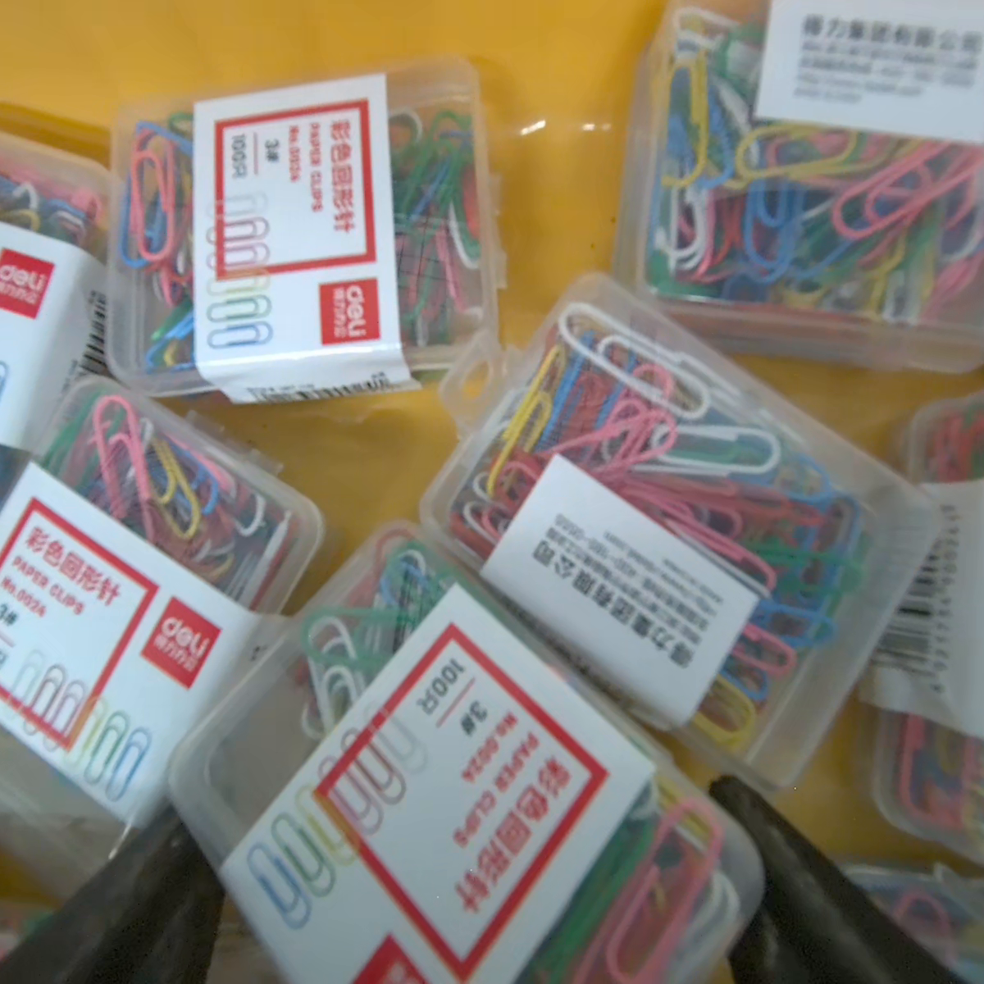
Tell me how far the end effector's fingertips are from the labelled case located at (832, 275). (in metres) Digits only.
0.103
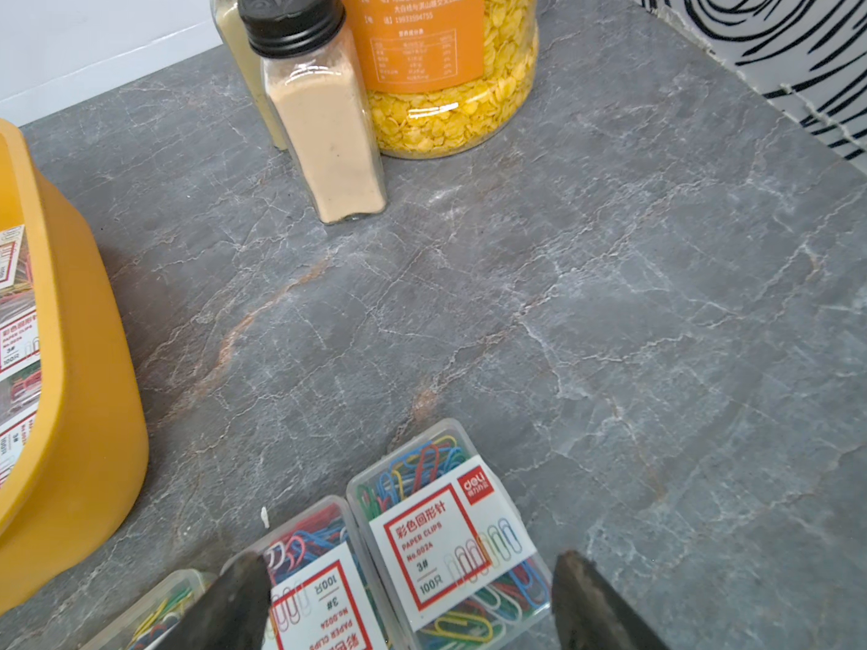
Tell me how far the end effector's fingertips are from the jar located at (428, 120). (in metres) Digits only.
0.216
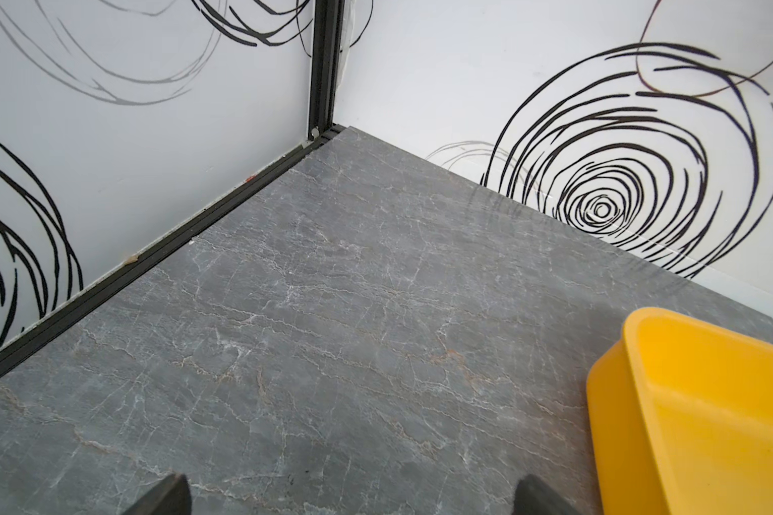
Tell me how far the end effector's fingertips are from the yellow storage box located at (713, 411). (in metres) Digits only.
0.373
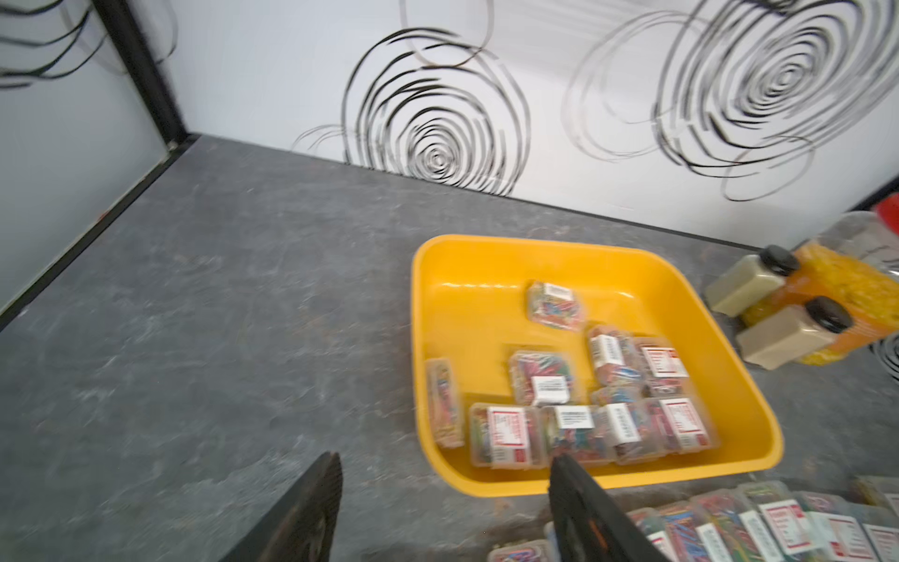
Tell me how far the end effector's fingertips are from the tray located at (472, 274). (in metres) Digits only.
0.314
